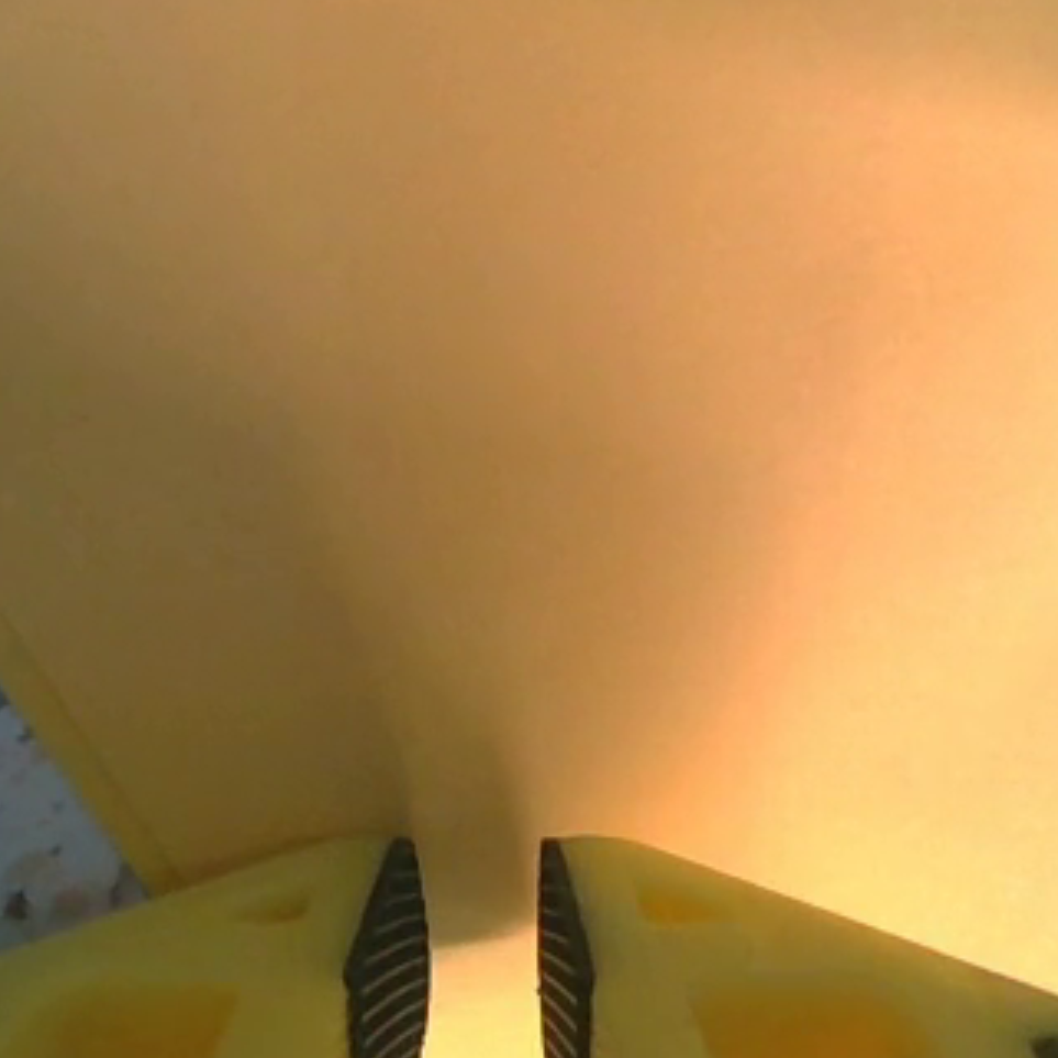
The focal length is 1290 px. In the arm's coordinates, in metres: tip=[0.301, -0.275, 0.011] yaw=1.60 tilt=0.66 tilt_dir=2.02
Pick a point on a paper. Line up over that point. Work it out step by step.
Paper: at (486, 232)
Spot straight below the gripper: (460, 891)
Gap right in the picture: about 0.001 m
Gap up in the picture: about 0.048 m
Picture right, in the arm's axes = (cos(yaw), sin(yaw)) = (cos(1.60), sin(1.60)) = (-0.029, 1.000)
Picture up, in the arm's axes = (-sin(yaw), cos(yaw)) = (-1.000, -0.029)
Move = gap right * picture right + gap up * picture up = 0.001 * (-0.029, 1.000) + 0.048 * (-1.000, -0.029) = (-0.048, 0.000) m
Target = tip + move = (0.301, -0.275) + (-0.048, 0.000) = (0.253, -0.275) m
Distance to move = sqrt((-0.048)^2 + 0.000^2) = 0.048 m
Lined up already (within 0.02 m)? 0.048 >= 0.02, so no
